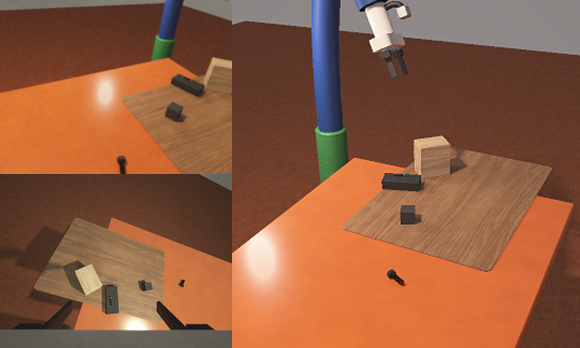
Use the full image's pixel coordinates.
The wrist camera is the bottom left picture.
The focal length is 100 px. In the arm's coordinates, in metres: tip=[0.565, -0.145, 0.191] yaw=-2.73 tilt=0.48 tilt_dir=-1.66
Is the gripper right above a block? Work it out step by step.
Block: pixel (88, 279)
Spot straight below the gripper: (97, 301)
Gap right in the image ≈ -0.036 m
Gap up in the image ≈ 0.063 m
Image right, in the arm's axes = (cos(yaw), sin(yaw)) = (cos(-2.73), sin(-2.73)) = (-0.916, -0.400)
Image up, in the arm's axes = (-sin(yaw), cos(yaw)) = (0.400, -0.916)
Move = gap right · image right + gap up · image up = -0.036 · (-0.916, -0.400) + 0.063 · (0.400, -0.916) = (0.058, -0.043) m
New position = tip + move = (0.565, -0.145) + (0.058, -0.043) = (0.623, -0.188) m
Distance to move = √(0.058² + (-0.043)²) = 0.072 m
Lined up (within 0.02 m)? 0.072 ≥ 0.02, so no
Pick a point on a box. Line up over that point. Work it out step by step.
Box: pixel (114, 295)
Spot straight below the gripper: (97, 301)
Gap right in the image ≈ 0.055 m
Gap up in the image ≈ 0.022 m
Image right, in the arm's axes = (cos(yaw), sin(yaw)) = (cos(-2.73), sin(-2.73)) = (-0.916, -0.400)
Image up, in the arm's axes = (-sin(yaw), cos(yaw)) = (0.400, -0.916)
Move = gap right · image right + gap up · image up = 0.055 · (-0.916, -0.400) + 0.022 · (0.400, -0.916) = (-0.042, -0.042) m
New position = tip + move = (0.565, -0.145) + (-0.042, -0.042) = (0.523, -0.187) m
Distance to move = √((-0.042)² + (-0.042)²) = 0.059 m
Lined up before the move (within 0.02 m)? 0.059 ≥ 0.02, so no
